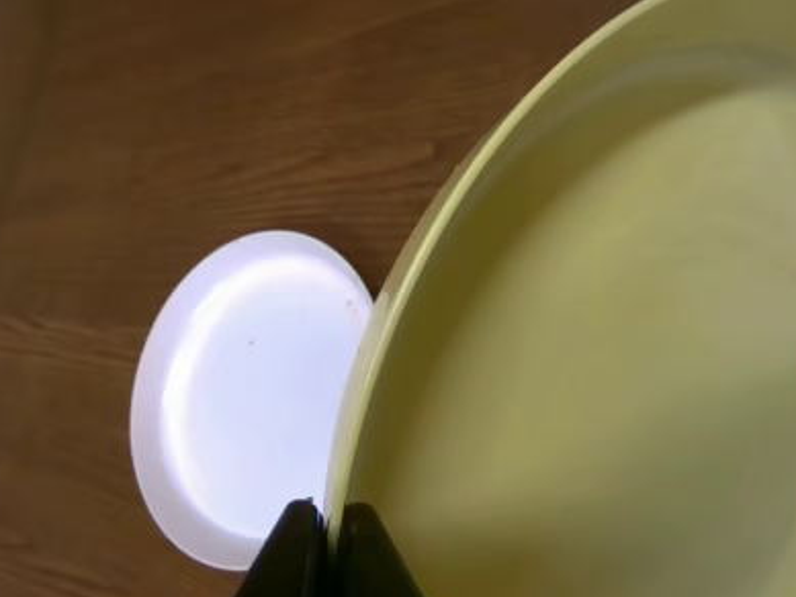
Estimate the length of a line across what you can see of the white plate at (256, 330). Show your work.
True size ≈ 18.5 cm
Edges: (198, 560), (282, 231)
Size in the image = √((282 - 198)² + (560 - 231)²) = 340 px
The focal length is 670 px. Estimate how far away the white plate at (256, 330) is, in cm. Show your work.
Distance from the camera = focal length · true size / size in the image = 670 · 18.5 / 340 = 36.5 cm
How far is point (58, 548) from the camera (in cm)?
45.8
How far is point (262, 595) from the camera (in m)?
0.07
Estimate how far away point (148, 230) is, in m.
0.49
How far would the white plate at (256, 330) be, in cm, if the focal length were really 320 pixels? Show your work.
Distance from the camera = focal length · true size / size in the image = 320 · 18.5 / 340 = 17.4 cm
